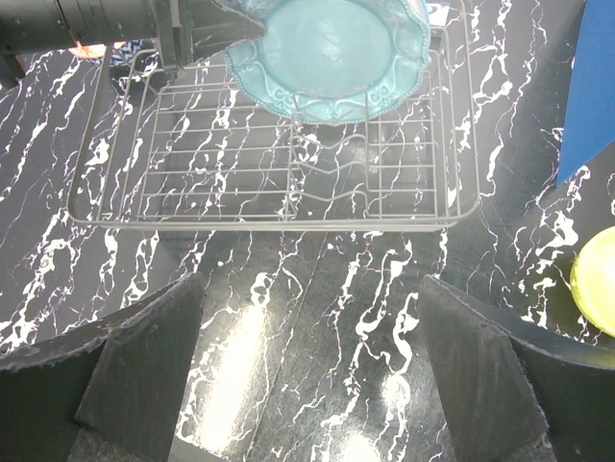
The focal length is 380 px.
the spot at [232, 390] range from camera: 41.8 cm
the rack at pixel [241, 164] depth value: 49.7 cm
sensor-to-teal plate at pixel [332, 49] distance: 37.5 cm
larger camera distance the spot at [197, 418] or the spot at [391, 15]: the spot at [197, 418]
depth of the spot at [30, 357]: 7.1 cm
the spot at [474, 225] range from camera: 42.9 cm
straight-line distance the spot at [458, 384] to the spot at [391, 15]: 32.5 cm
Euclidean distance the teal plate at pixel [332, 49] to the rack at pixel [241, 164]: 19.0 cm
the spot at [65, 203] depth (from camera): 52.3 cm
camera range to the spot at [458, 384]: 10.7 cm
